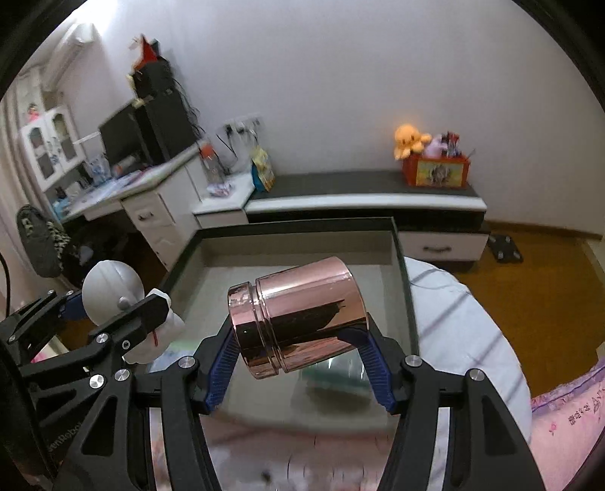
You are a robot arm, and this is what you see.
depth reading for the rose-gold canister: 7.8 centimeters
breadth of the rose-gold canister: 4.8 centimeters
